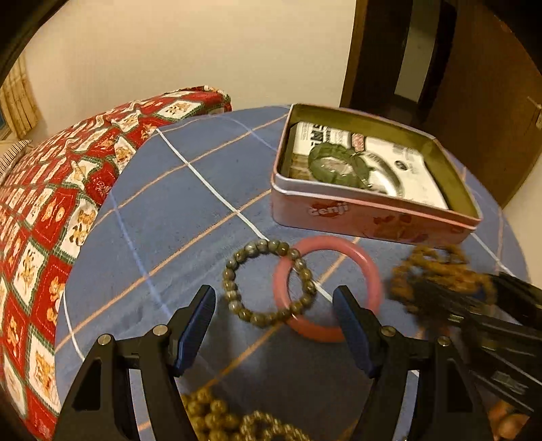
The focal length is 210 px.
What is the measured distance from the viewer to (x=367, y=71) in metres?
1.845

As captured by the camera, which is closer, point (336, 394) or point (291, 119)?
point (336, 394)

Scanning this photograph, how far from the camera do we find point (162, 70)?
91.6 centimetres

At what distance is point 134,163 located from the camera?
0.199 meters

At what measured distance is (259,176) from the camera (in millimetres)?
198

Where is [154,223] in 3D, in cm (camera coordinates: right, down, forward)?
(-10.2, -0.9, 15.9)

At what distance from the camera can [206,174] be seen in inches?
7.68

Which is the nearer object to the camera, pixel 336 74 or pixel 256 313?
pixel 256 313

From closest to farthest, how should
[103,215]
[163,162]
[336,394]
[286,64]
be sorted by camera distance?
[336,394] < [103,215] < [163,162] < [286,64]

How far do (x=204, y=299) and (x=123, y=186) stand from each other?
0.173 meters

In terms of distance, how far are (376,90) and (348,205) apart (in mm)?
3004

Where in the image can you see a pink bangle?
[369,271]

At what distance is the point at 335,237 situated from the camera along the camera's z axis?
0.515ft

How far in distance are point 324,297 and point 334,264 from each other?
0.027m

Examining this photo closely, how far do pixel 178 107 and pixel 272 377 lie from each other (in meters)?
0.442

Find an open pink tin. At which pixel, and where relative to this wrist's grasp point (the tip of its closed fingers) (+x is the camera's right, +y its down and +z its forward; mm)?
(369, 217), offset (71, -47, 11)

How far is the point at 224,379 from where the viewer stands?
10.2 cm

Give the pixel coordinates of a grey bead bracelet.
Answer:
(233, 295)

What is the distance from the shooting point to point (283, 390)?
99 millimetres

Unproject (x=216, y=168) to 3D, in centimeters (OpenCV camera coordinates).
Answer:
(-5.7, -6.6, 20.0)
